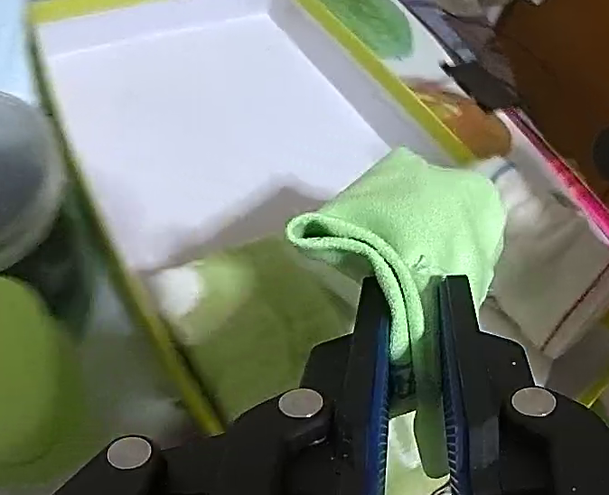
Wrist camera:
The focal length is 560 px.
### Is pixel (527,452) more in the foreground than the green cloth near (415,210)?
yes

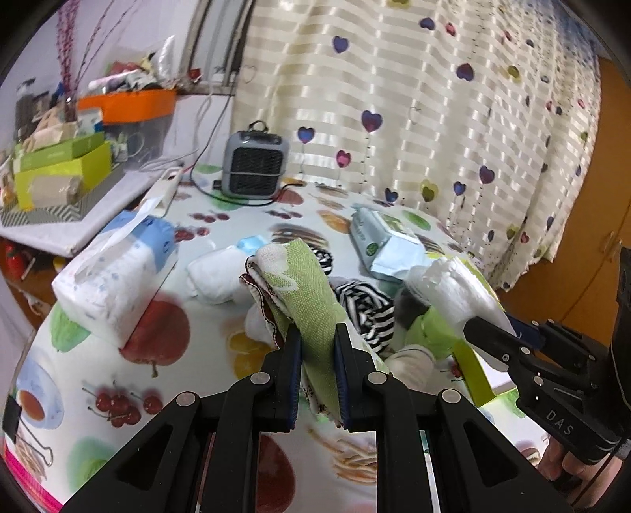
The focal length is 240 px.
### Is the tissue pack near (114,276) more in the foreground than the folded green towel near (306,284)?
no

